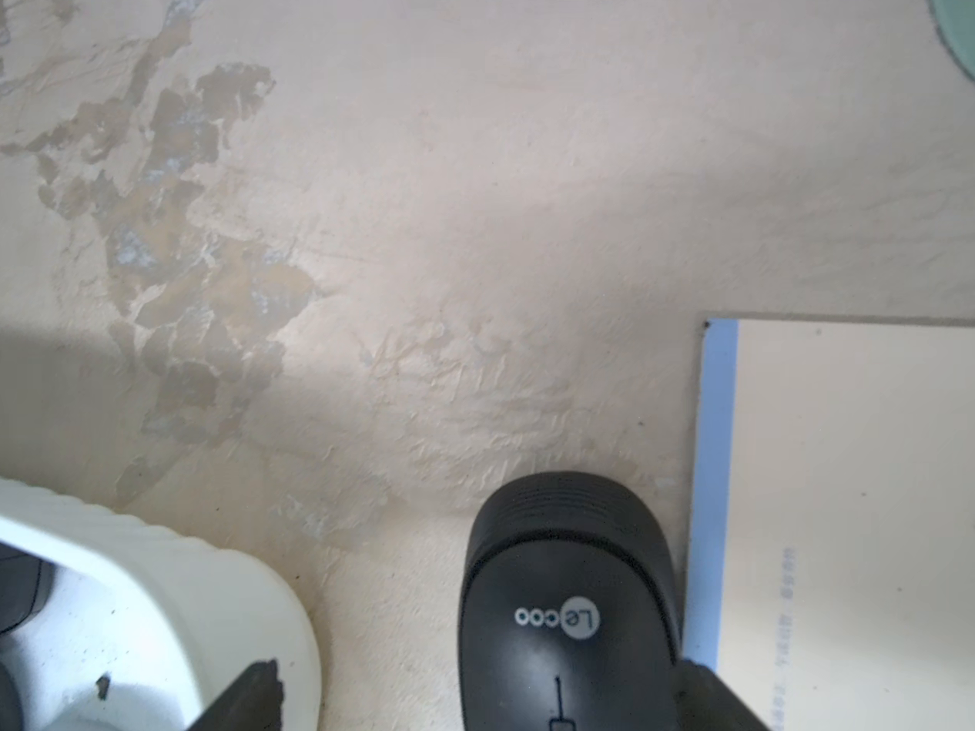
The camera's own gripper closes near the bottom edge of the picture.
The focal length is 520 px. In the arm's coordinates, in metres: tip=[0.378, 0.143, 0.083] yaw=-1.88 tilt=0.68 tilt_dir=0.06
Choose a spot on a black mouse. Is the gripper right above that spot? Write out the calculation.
Black mouse: at (570, 665)
Spot straight below the gripper: (521, 644)
Error right in the image: about 0.012 m
Error up in the image: about -0.005 m
Image right, in the arm's axes = (cos(yaw), sin(yaw)) = (cos(-1.88), sin(-1.88)) = (-0.304, -0.953)
Image up, in the arm's axes = (-sin(yaw), cos(yaw)) = (0.953, -0.304)
Move = error right * image right + error up * image up = 0.012 * (-0.304, -0.953) + (-0.005) * (0.953, -0.304) = (-0.008, -0.010) m
Goal = tip + move = (0.378, 0.143) + (-0.008, -0.010) = (0.370, 0.133) m
Distance to move = sqrt((-0.008)^2 + (-0.010)^2) = 0.013 m
Lined up (within 0.02 m)? 0.013 < 0.02, so yes
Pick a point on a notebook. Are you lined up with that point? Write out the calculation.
Notebook: at (946, 507)
Spot straight below the gripper: (521, 644)
Error right in the image: about 0.105 m
Error up in the image: about 0.033 m
Image right, in the arm's axes = (cos(yaw), sin(yaw)) = (cos(-1.88), sin(-1.88)) = (-0.304, -0.953)
Image up, in the arm's axes = (-sin(yaw), cos(yaw)) = (0.953, -0.304)
Move = error right * image right + error up * image up = 0.105 * (-0.304, -0.953) + 0.033 * (0.953, -0.304) = (0.000, -0.110) m
Goal = tip + move = (0.378, 0.143) + (0.000, -0.110) = (0.378, 0.033) m
Distance to move = sqrt(0.000^2 + (-0.110)^2) = 0.110 m
Lined up (within 0.02 m)? 0.110 >= 0.02, so no
